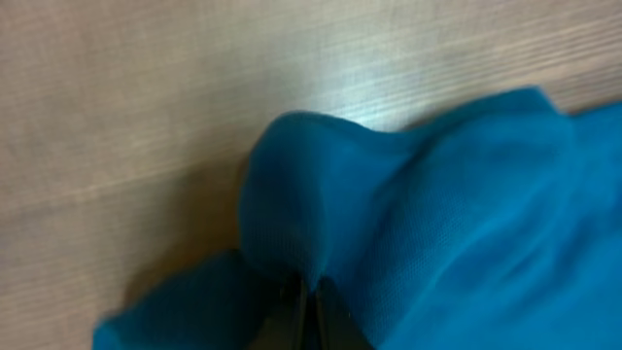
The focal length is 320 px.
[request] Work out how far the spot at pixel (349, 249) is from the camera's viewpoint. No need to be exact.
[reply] Roughly 181 mm from the viewpoint.
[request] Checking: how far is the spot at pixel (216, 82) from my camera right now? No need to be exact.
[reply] I'd say 179 mm.
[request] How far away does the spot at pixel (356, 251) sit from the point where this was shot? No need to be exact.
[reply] 181 mm.
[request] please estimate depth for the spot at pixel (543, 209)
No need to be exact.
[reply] Somewhere near 185 mm.
